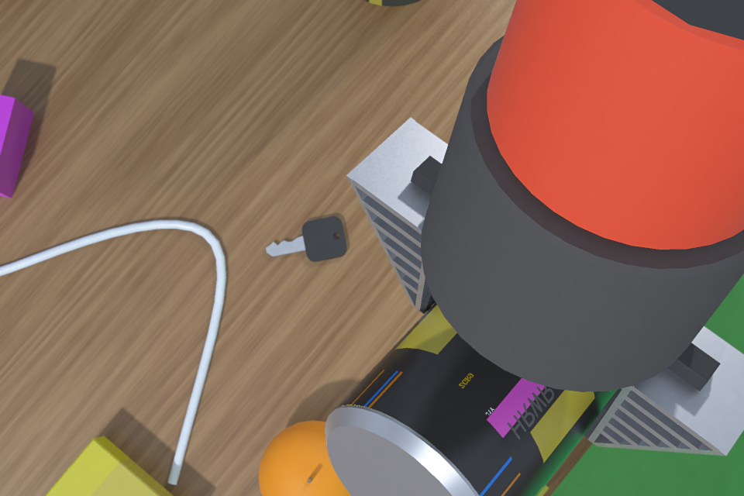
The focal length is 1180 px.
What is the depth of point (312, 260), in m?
0.70
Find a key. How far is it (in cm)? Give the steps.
Location: (315, 241)
Edges: (267, 250), (344, 235)
Apparent size = √((344 − 267)² + (250 − 235)²) = 78 px
Physical size ≈ 4.7 cm
Depth = focal length × physical size / apparent size = 1180 × 4.7 / 78 = 71.1 cm
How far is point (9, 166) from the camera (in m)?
0.70
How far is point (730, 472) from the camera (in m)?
0.94
